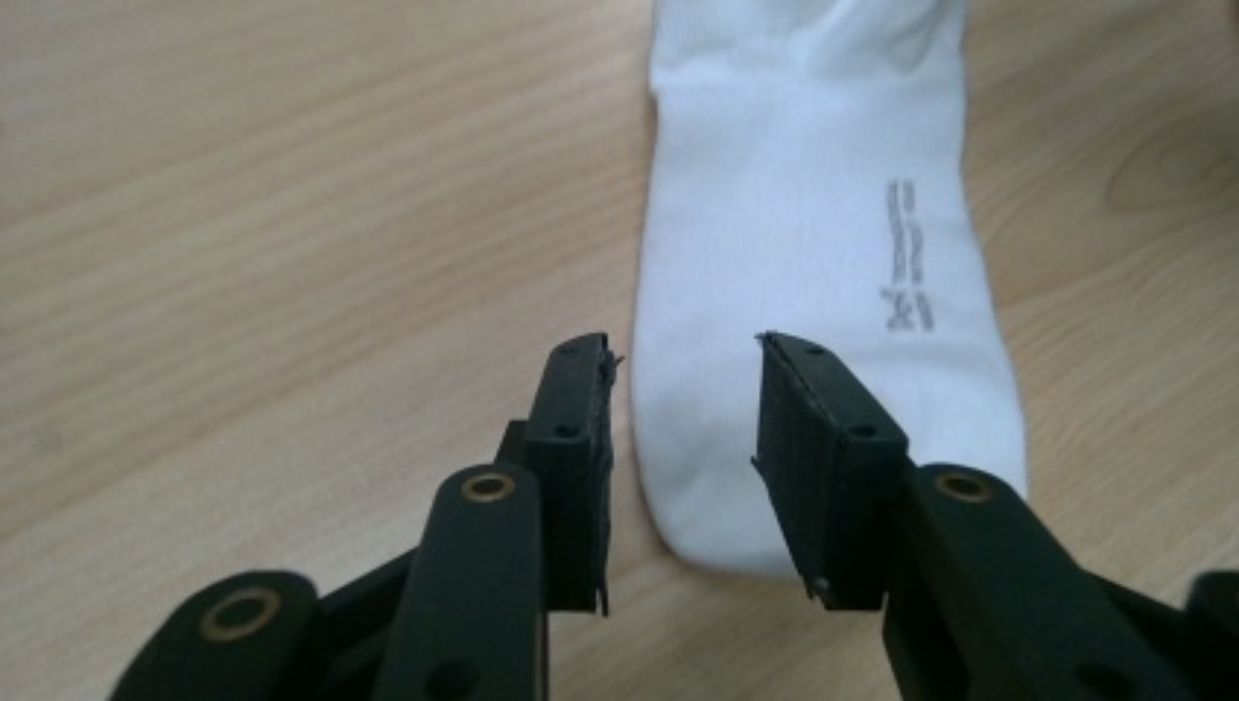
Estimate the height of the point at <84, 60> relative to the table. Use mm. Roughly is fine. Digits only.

0

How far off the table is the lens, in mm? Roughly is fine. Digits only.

129

